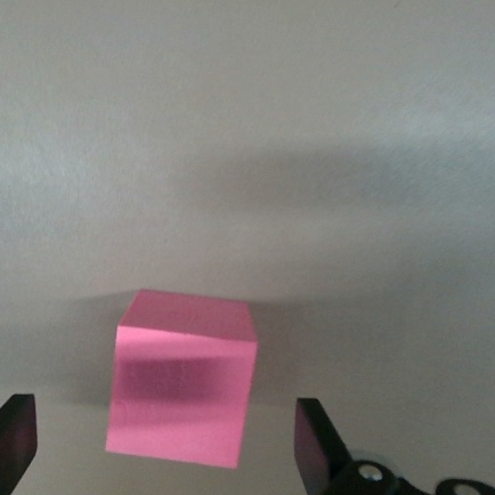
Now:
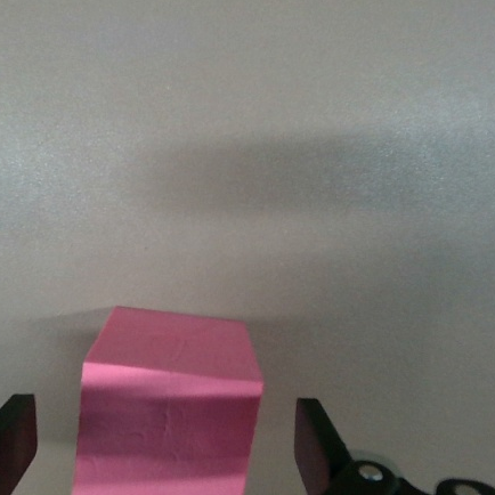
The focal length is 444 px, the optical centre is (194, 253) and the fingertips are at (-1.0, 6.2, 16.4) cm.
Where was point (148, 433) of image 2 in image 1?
[167, 383]
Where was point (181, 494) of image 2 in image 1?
[194, 433]
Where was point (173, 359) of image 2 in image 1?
[187, 326]
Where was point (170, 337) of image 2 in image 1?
[185, 311]
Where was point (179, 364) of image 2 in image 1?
[191, 329]
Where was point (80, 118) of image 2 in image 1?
[112, 134]
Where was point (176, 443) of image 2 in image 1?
[189, 391]
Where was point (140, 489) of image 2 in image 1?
[161, 429]
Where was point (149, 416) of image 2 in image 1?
[168, 369]
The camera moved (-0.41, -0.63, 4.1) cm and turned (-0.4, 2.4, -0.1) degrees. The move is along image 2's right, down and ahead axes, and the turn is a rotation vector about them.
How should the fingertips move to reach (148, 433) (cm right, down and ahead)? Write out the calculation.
Match in image 1: (167, 383)
Lens distortion: small
Corrected for the turn = (167, 383) rotated by (0.4, -2.4, 0.1) degrees = (148, 380)
Disparity in y = 380 - 433 = -53 px
Pixels from centre = 380 - 253 = 127 px
Depth = (focal length · move down - pixels from centre · move ahead) / disparity = (444 · (-0.63) - 127 · 4.1) / (-53) = (-279.72 - 520.7) / (-53) = -800.42 / (-53) = 15.1 cm
Right of the camera = (x - centre x) · depth / focal length = (148 - 194) · 15.1 / 444 = -1.6 cm
Down from the camera = (y - centre y) · depth / focal length = (433 - 253) · 15.1 / 444 = 6.1 cm
Offset = (right, down, depth) - fingertips = (-1.6, 6.1, 15.1) - (-1.0, 6.2, 16.4) = (-0.6, -0.1, -1.3) cm
Would closing now pinch that exact spot? yes
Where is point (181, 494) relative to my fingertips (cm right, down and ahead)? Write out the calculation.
Match in image 1: (194, 433)
Lens distortion: small
Corrected for the turn = (194, 433) rotated by (0.4, -2.4, 0.1) degrees = (175, 430)
Disparity in y = 430 - 494 = -64 px
Pixels from centre = 430 - 253 = 177 px
Depth = (focal length · move down - pixels from centre · move ahead) / disparity = (444 · (-0.63) - 177 · 4.1) / (-64) = (-279.72 - 725.7) / (-64) = -1005.42 / (-64) = 15.7 cm
Right of the camera = (x - centre x) · depth / focal length = (181 - 194) · 15.7 / 444 = -0.5 cm
Down from the camera = (y - centre y) · depth / focal length = (494 - 253) · 15.7 / 444 = 8.5 cm
Offset = (right, down, depth) - fingertips = (-0.5, 8.5, 15.7) - (-1.0, 6.2, 16.4) = (0.5, 2.3, -0.7) cm
Would closing now pinch that exact spot? no
